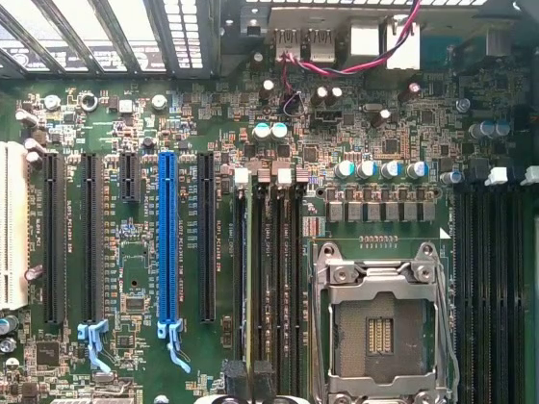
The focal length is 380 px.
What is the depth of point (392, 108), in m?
0.215
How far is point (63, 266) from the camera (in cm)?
20.4
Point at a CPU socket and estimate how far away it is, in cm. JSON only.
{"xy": [380, 331], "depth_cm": 21.1}
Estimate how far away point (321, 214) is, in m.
0.213
